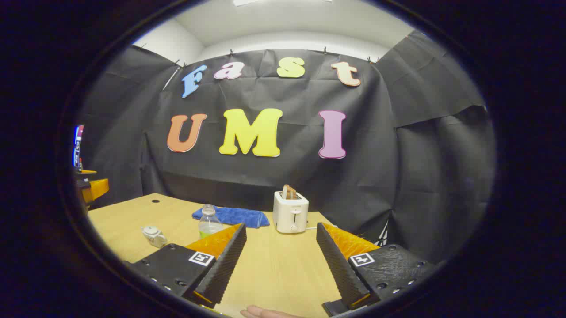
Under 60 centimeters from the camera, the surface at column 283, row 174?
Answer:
Nope
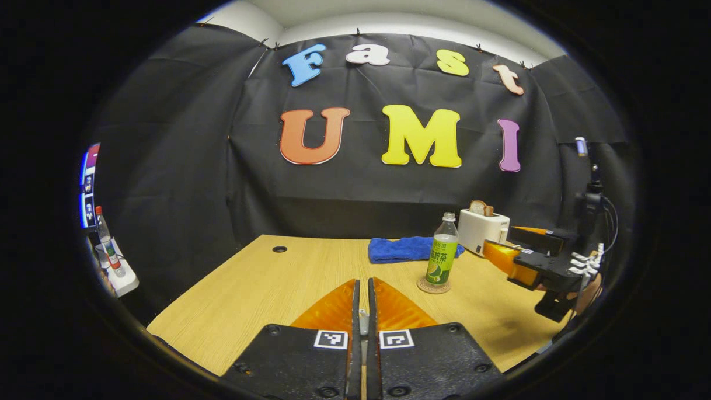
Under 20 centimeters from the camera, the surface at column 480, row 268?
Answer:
Nope
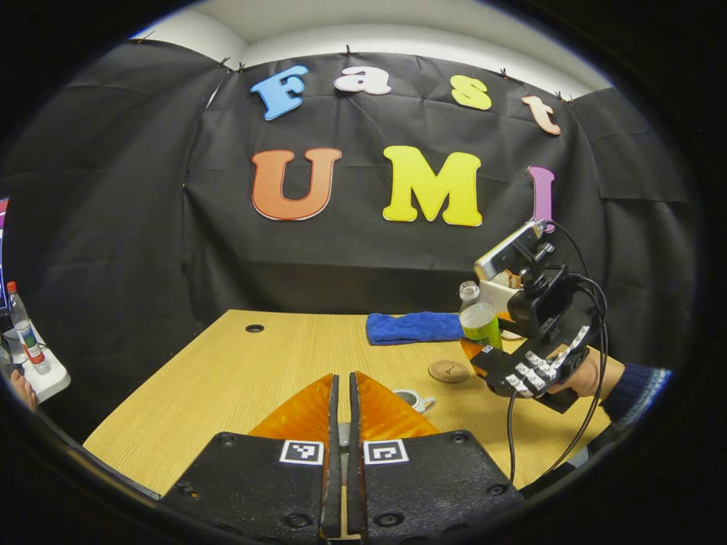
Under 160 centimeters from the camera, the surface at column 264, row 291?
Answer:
Yep
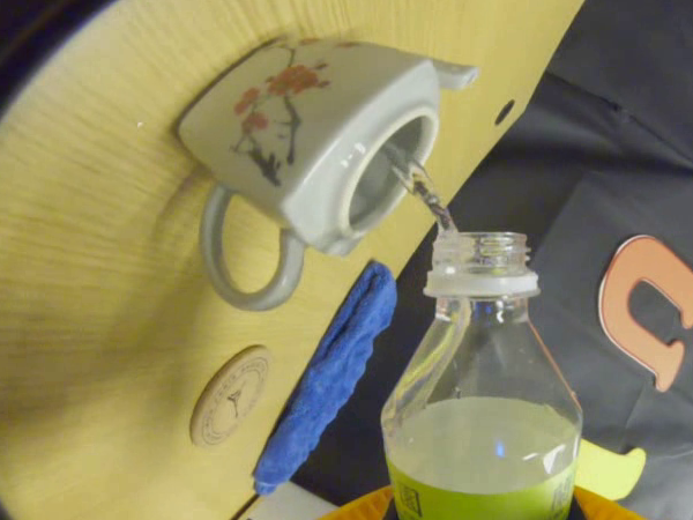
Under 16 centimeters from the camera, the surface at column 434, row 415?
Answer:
Yep
